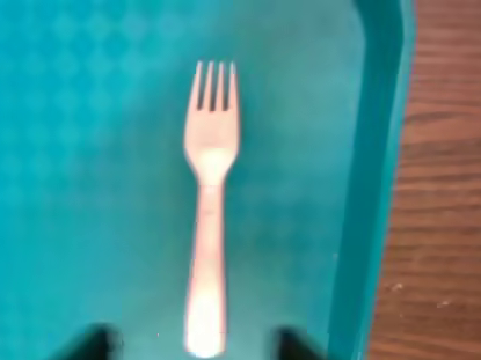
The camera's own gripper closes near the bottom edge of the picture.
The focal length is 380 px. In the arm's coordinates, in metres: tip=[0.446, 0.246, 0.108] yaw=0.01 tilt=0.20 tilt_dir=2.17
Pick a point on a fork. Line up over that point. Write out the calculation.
Fork: at (208, 208)
Going straight down, the gripper lands at: (215, 226)
Gap right in the image ≈ -0.004 m
Gap up in the image ≈ 0.010 m
Image right, in the arm's axes = (cos(yaw), sin(yaw)) = (cos(0.01), sin(0.01)) = (1.000, 0.010)
Image up, in the arm's axes = (-sin(yaw), cos(yaw)) = (-0.010, 1.000)
Move = gap right · image right + gap up · image up = -0.004 · (1.000, 0.010) + 0.010 · (-0.010, 1.000) = (-0.004, 0.010) m
Target = tip + move = (0.446, 0.246) + (-0.004, 0.010) = (0.442, 0.256) m
Distance to move = √((-0.004)² + 0.010²) = 0.011 m
Lined up to begin with (within 0.02 m)? 0.011 < 0.02, so yes
